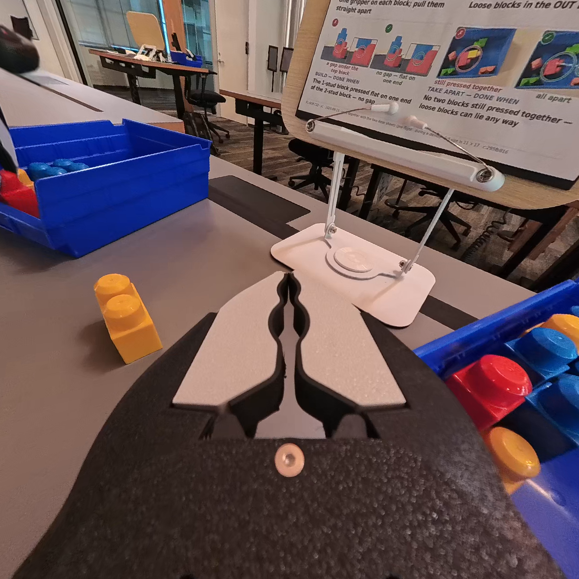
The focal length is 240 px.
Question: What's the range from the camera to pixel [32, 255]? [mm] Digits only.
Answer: 310

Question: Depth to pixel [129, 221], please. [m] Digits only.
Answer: 0.359

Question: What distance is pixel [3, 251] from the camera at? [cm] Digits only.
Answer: 30.8

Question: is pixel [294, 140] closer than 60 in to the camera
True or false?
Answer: False

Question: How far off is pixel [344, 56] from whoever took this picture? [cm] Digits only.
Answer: 26.8

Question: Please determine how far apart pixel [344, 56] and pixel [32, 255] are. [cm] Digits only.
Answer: 44.5

